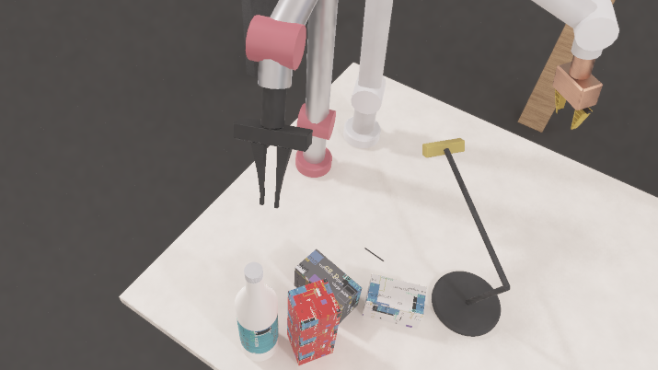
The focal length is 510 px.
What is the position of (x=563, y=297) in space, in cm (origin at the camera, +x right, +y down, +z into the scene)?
(53.0, 25.4, 117.4)

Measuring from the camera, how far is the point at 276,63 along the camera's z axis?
0.816 metres

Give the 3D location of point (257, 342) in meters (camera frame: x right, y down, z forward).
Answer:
(-0.133, 0.292, 0.961)

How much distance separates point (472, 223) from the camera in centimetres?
128.4

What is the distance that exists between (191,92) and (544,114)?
1.864 meters

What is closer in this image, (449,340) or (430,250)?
(449,340)

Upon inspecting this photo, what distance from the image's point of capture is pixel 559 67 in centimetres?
117.0

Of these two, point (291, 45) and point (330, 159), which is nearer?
point (291, 45)

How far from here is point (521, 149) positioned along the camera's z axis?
1.455m

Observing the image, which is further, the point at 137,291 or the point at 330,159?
the point at 330,159

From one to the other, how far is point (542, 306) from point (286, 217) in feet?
2.024

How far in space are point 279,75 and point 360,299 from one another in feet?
1.800

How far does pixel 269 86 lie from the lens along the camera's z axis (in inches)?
32.75

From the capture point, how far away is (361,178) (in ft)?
4.426

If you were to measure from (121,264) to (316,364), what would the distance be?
1331 millimetres

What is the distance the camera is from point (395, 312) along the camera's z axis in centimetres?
106.6

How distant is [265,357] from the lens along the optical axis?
1029 mm
